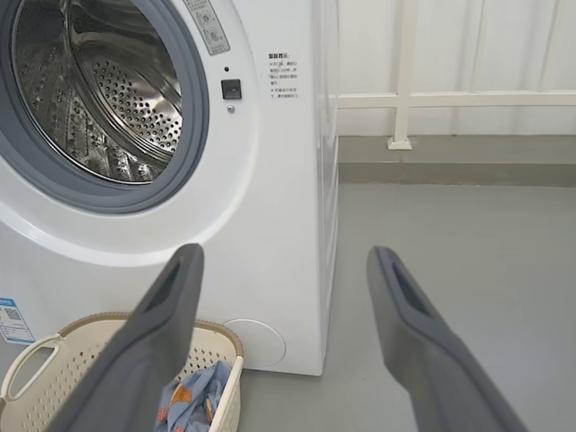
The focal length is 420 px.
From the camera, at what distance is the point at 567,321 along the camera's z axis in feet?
2.381

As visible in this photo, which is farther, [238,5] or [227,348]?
[227,348]

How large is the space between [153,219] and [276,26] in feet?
1.000

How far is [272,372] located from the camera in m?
0.662

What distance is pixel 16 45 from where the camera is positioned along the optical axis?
0.492 meters

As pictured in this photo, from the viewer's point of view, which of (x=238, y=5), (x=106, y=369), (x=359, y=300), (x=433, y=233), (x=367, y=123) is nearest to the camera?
(x=106, y=369)

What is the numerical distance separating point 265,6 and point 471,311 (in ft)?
2.068

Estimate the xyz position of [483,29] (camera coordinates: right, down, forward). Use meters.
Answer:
(0.508, -0.484, 1.064)

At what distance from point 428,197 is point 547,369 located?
0.559 m

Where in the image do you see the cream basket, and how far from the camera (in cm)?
(45, 391), 55.0 cm

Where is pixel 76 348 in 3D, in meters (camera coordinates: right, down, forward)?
(-0.307, 0.192, 0.597)

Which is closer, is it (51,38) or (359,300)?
(51,38)

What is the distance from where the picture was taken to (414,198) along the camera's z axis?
1131 millimetres

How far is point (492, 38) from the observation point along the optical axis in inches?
42.99

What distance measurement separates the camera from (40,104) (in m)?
0.542

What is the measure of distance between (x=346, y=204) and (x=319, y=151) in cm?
66.2

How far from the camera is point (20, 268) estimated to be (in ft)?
2.041

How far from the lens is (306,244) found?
1.661 ft
